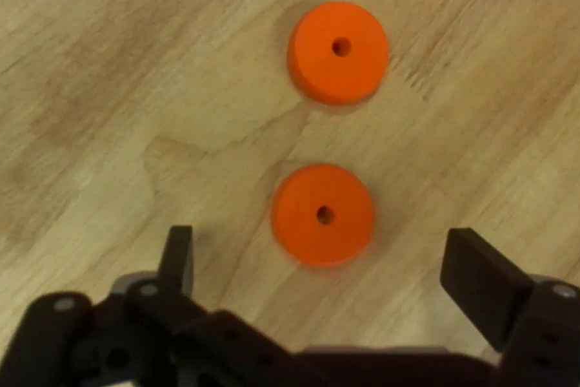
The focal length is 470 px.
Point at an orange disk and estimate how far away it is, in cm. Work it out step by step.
Pixel: (337, 51)
Endpoints: (338, 2), (338, 104)
Apparent size = 104 - 2 = 102 px
Actual size ≈ 3.7 cm
Distance from the camera = focal length · actual size / apparent size = 470 · 3.7 / 102 = 17.0 cm
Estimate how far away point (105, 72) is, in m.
0.171
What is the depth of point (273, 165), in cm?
17.6
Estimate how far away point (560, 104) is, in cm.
19.0
